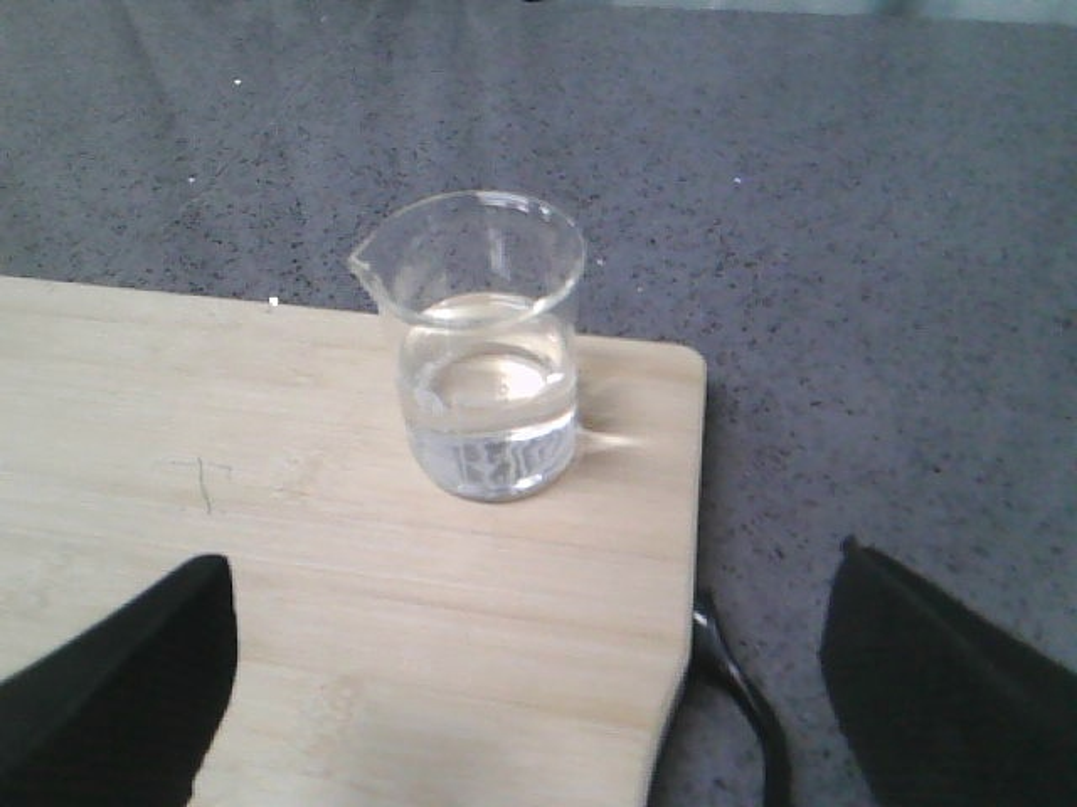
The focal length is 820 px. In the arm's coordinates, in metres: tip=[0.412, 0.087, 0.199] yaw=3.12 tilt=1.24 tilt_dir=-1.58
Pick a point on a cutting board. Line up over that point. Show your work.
Cutting board: at (446, 651)
Going straight down, the gripper lands at: (569, 793)
Error right in the image ~ -0.025 m
Error up in the image ~ 0.029 m
Image right, in the arm's axes = (cos(yaw), sin(yaw)) = (cos(3.12), sin(3.12)) = (-1.000, 0.022)
Image up, in the arm's axes = (-sin(yaw), cos(yaw)) = (-0.022, -1.000)
Move = error right * image right + error up * image up = -0.025 * (-1.000, 0.022) + 0.029 * (-0.022, -1.000) = (0.024, -0.030) m
Goal = tip + move = (0.412, 0.087) + (0.024, -0.030) = (0.436, 0.057) m
Length of the move = sqrt(0.024**2 + (-0.030)**2) = 0.038 m
Lined up before moving (within 0.02 m)? 0.038 >= 0.02, so no
